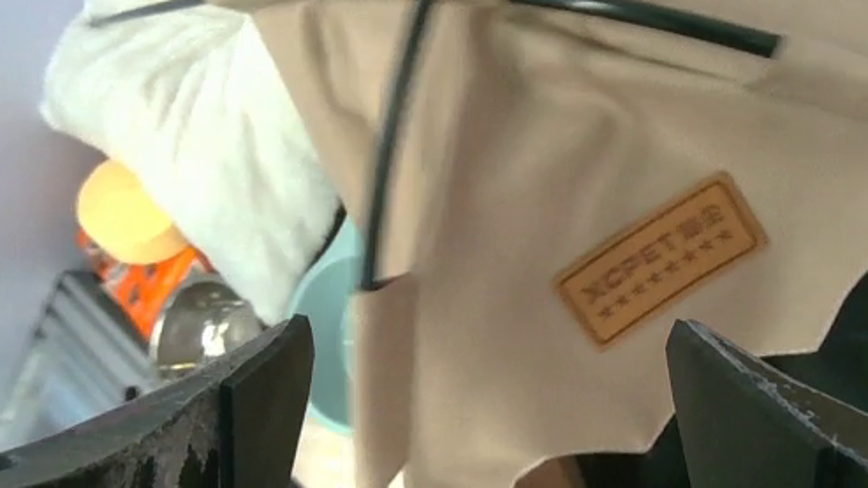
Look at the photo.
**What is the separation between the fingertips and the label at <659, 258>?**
~97 mm

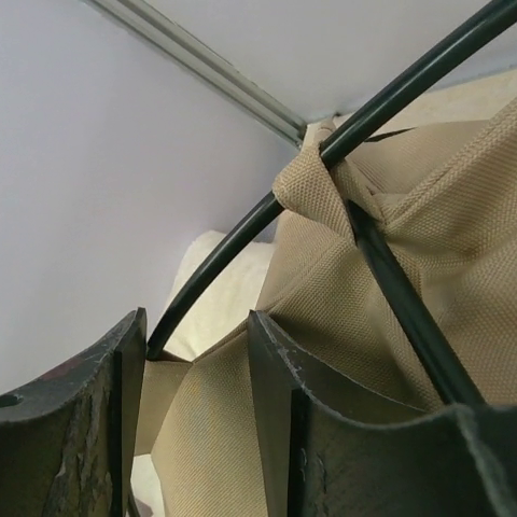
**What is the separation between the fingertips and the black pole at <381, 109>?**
~89 mm

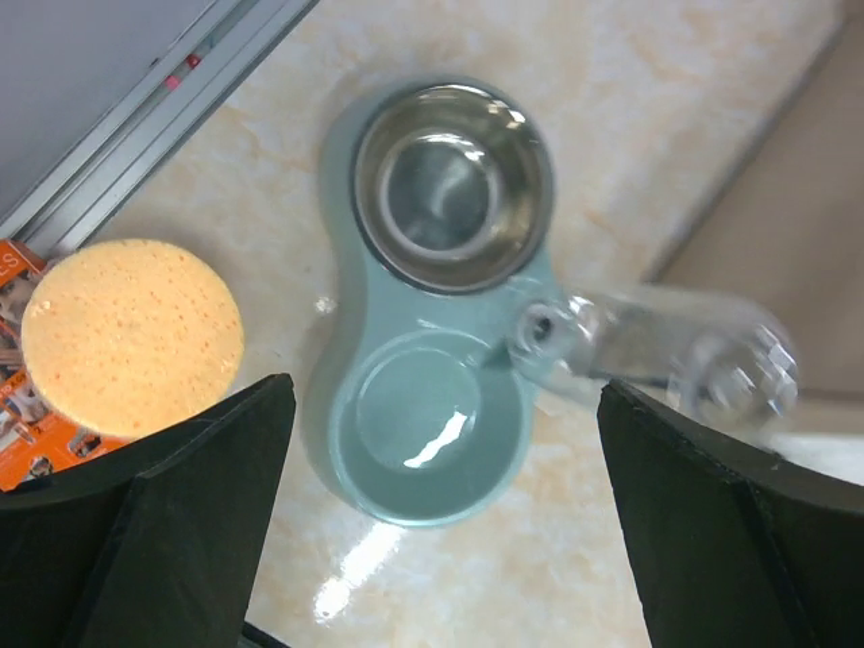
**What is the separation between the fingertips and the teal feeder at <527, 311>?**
~202 mm

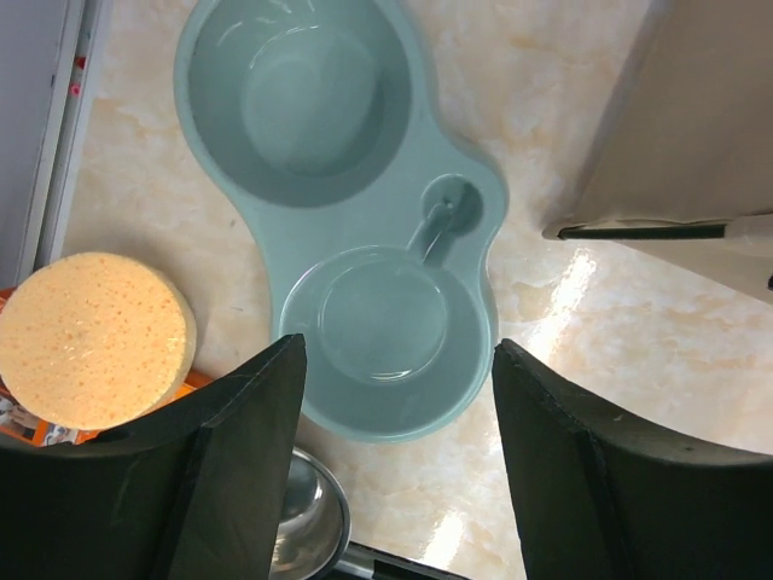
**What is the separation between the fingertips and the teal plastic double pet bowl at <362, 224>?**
~132 mm

